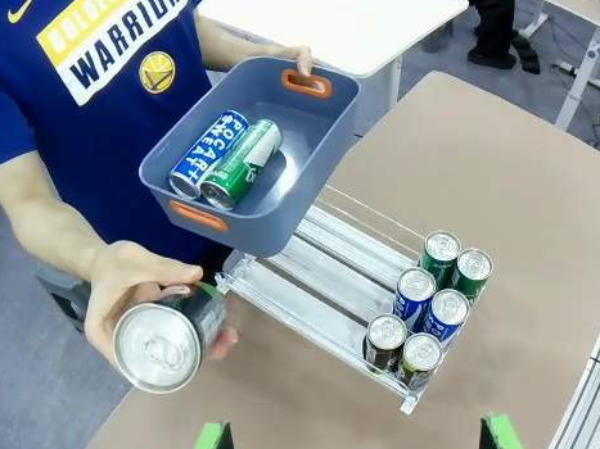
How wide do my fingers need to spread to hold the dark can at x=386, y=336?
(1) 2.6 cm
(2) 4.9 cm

(2)

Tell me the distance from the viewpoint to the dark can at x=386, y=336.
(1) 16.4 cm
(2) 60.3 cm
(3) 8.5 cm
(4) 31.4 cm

(2)

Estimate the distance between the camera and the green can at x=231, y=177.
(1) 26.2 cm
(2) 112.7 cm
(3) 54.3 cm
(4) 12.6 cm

(3)

